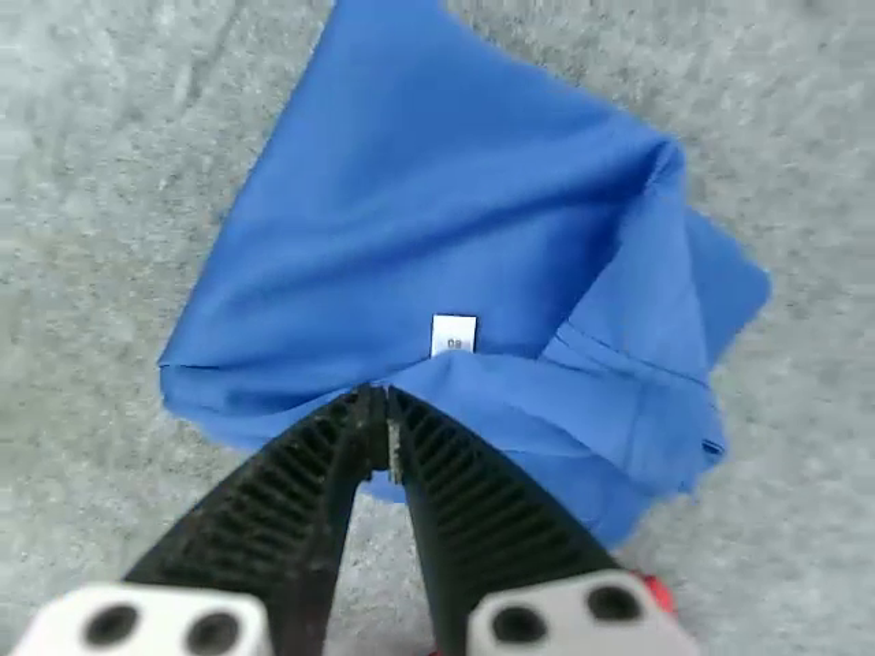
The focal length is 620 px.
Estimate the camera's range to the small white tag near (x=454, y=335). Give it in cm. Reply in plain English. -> 22.3 cm.
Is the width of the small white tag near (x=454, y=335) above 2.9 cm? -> no
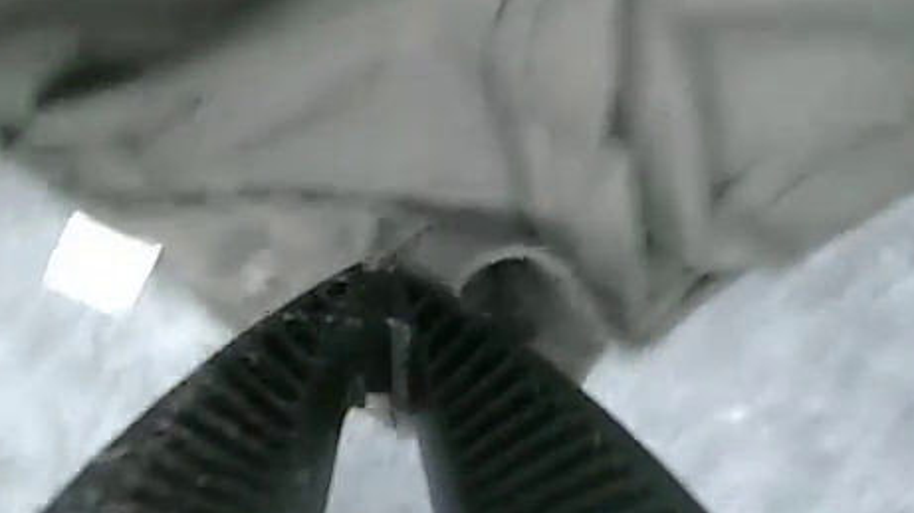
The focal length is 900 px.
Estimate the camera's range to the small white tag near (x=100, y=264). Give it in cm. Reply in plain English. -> 17.8 cm.
